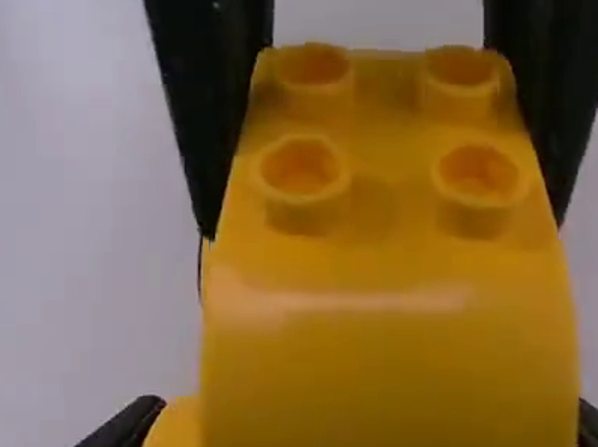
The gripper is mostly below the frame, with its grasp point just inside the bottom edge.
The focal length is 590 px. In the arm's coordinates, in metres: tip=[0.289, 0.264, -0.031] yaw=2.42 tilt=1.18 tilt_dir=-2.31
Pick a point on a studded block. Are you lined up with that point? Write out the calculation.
Studded block: at (383, 369)
Going straight down, the gripper lands at: (359, 426)
Error right in the picture ≈ 0.000 m
Error up in the picture ≈ -0.012 m (measured in the arm's xy plane; from this camera angle, the point appears above the landing spot)
Picture right, in the arm's axes = (cos(yaw), sin(yaw)) = (cos(2.42), sin(2.42)) = (-0.751, 0.661)
Picture up, in the arm's axes = (-sin(yaw), cos(yaw)) = (-0.661, -0.751)
Move = error right · picture right + error up · picture up = 0.000 · (-0.751, 0.661) + (-0.012) · (-0.661, -0.751) = (0.008, 0.009) m
Target = tip + move = (0.289, 0.264) + (0.008, 0.009) = (0.297, 0.273) m
Distance to move = √(0.008² + 0.009²) = 0.012 m
Lined up (within 0.02 m)? 0.012 < 0.02, so yes
